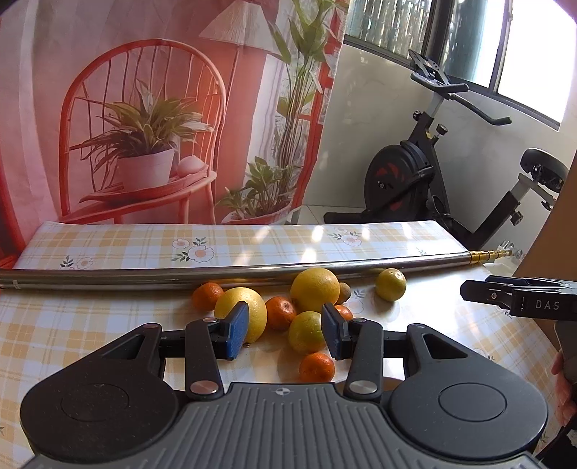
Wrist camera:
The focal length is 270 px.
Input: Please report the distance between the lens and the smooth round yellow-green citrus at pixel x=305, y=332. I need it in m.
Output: 0.258 metres
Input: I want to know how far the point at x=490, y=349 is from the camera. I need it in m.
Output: 0.304 metres
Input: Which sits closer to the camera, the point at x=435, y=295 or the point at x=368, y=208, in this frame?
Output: the point at x=435, y=295
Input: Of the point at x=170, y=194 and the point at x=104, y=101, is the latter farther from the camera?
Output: no
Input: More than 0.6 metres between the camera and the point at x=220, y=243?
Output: no
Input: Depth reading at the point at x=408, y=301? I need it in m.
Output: 0.373 metres
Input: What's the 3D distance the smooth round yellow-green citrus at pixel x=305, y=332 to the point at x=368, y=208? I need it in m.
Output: 1.331 metres
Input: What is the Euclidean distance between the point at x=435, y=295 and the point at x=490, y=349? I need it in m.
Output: 0.138 metres
